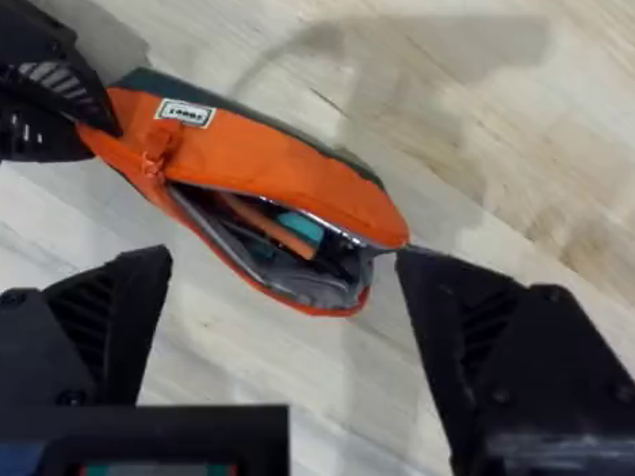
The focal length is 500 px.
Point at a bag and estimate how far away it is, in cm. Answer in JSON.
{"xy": [285, 204], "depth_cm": 29.3}
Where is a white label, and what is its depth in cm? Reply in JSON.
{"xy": [195, 115], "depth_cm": 32.3}
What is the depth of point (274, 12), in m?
0.343
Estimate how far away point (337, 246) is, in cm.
35.5
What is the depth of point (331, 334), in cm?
41.5
